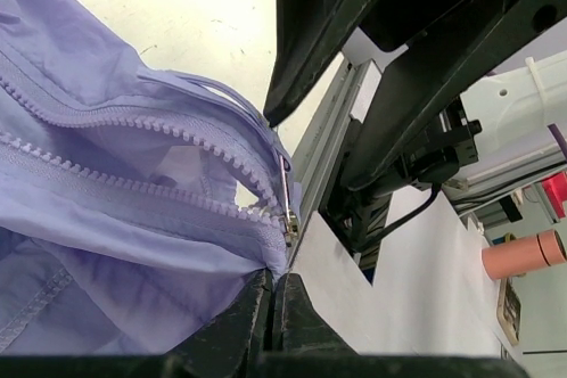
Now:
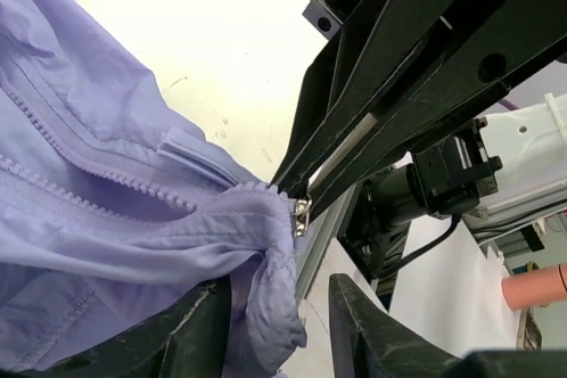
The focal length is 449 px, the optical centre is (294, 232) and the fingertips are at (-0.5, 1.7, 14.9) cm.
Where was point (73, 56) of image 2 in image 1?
[38, 22]
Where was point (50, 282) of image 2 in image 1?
[19, 265]
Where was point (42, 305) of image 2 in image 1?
[10, 288]
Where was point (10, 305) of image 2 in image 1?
out of view
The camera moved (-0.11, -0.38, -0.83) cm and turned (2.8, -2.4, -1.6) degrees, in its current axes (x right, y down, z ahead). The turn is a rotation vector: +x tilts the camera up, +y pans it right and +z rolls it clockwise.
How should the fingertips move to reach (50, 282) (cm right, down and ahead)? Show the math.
Match in image 1: (19, 265)
Lens distortion: too large to triangulate
Estimated depth ≈ 19.6 cm
Right of the camera = (x - centre x) · depth / focal length = (50 - 294) · 19.6 / 449 = -10.7 cm
Down from the camera = (y - centre y) · depth / focal length = (282 - 232) · 19.6 / 449 = 2.2 cm
From the fingertips = (right, down, depth) - fingertips = (-10.7, 2.2, 19.6) - (-0.5, 1.7, 14.9) = (-10.2, 0.5, 4.7) cm
Would the fingertips close on that exact spot? no
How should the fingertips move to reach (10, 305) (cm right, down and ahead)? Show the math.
Match in image 1: out of view, so can't triangulate
Estimated depth ≈ 18.4 cm
Right of the camera ≈ -11.8 cm
Down from the camera ≈ 3.0 cm
From the fingertips = (right, down, depth) - fingertips = (-11.8, 3.0, 18.4) - (-0.5, 1.7, 14.9) = (-11.3, 1.3, 3.5) cm
Would the fingertips close on that exact spot? no
